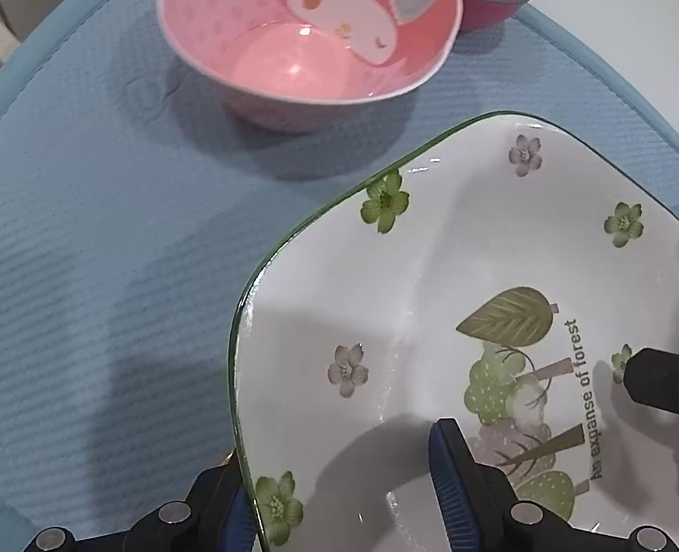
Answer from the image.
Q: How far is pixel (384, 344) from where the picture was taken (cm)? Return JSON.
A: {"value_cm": 11.0}
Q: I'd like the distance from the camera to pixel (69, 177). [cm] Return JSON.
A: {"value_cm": 18.2}
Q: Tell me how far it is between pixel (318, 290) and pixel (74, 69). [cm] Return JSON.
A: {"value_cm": 21.5}
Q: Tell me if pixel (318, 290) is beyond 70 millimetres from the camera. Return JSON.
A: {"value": true}
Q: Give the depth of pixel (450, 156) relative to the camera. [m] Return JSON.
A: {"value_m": 0.113}
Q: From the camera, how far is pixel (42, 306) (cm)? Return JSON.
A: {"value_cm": 16.6}
